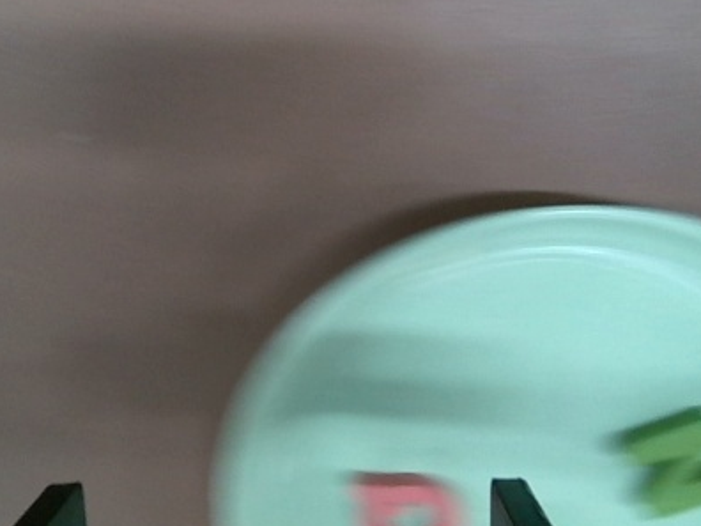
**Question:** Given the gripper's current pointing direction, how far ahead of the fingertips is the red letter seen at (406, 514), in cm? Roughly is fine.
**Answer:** 6

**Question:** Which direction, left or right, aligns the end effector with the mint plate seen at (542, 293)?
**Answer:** right

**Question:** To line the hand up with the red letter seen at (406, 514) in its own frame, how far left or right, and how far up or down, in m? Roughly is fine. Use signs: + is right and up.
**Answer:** [+0.04, -0.04]

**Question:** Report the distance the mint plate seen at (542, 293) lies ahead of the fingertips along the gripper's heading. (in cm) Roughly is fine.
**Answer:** 4

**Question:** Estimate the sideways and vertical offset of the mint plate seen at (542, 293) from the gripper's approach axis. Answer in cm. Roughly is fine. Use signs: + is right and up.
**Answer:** [+7, +4]

